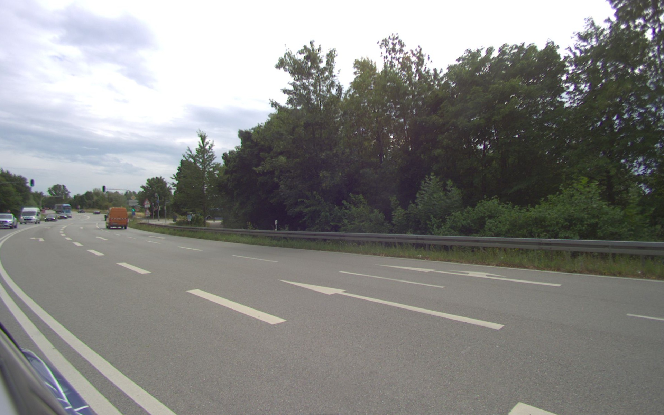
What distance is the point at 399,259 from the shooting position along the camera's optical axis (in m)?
12.0

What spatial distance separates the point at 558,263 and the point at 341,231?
9.65 m

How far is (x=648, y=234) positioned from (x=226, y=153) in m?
31.4

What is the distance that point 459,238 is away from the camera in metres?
11.5

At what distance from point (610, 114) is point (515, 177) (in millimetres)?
4341

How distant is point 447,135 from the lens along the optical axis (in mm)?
17530

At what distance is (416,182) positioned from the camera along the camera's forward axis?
779 inches

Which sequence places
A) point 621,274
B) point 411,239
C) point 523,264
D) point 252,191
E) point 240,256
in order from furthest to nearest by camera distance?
point 252,191 → point 240,256 → point 411,239 → point 523,264 → point 621,274

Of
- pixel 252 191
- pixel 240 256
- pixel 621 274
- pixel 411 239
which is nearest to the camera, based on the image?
pixel 621 274

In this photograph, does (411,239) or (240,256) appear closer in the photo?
(411,239)

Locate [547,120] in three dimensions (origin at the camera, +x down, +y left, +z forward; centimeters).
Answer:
(-403, -1060, 1660)

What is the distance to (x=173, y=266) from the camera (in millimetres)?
10663

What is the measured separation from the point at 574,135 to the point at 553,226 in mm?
8708

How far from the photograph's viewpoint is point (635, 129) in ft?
46.0

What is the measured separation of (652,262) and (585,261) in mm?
1350

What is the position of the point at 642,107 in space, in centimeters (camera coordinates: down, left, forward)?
(-434, -1418, 1550)

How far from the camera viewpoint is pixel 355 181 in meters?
26.4

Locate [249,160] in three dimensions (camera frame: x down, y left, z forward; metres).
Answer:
(-3.96, 6.92, 30.76)

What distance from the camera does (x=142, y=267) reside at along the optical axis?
10.2m

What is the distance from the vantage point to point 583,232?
34.2 feet

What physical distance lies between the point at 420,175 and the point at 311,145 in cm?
637

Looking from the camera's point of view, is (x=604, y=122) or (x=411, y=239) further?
(x=604, y=122)

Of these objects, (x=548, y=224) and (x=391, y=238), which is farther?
(x=391, y=238)
